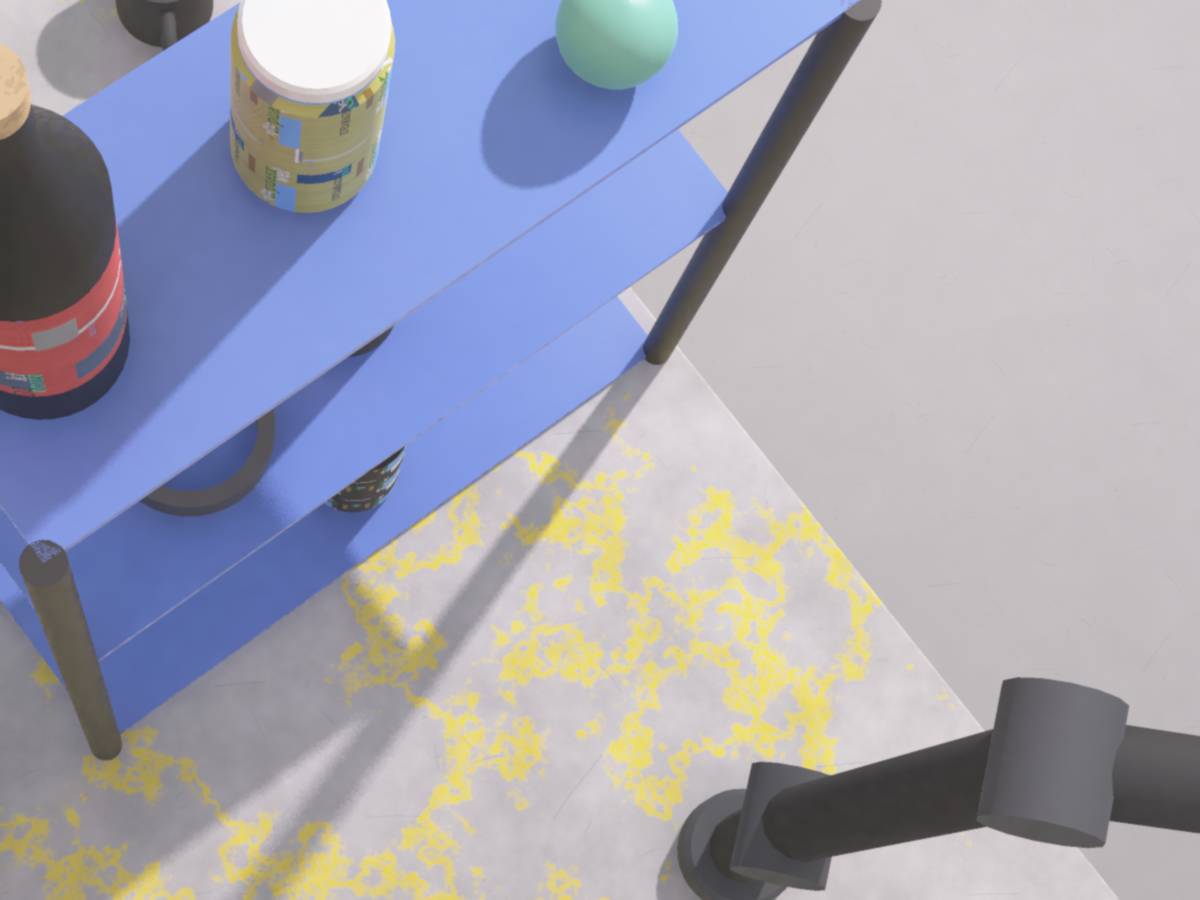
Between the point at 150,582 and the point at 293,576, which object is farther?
the point at 293,576

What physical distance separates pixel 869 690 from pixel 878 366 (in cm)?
75.9

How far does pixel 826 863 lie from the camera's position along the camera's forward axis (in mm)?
1554

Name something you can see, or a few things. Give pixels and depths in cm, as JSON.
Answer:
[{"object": "ball", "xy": [616, 39], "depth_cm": 115.7}]

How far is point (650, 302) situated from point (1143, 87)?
22.38 inches

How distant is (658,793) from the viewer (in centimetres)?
174.5

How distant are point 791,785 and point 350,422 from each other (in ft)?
1.149

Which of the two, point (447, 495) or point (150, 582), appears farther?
point (447, 495)

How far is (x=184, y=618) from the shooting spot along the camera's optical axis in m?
1.722

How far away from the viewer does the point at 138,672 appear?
67.29 inches

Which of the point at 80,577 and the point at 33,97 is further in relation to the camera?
the point at 33,97

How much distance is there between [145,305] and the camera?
114.9cm

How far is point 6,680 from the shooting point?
1.702 metres

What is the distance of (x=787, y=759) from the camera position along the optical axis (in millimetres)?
1764

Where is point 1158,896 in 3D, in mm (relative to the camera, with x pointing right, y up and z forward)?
(525, -420, 2408)

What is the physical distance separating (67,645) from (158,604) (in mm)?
161

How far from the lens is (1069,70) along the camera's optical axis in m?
2.602

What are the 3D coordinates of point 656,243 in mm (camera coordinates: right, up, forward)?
(33, 122, 1512)
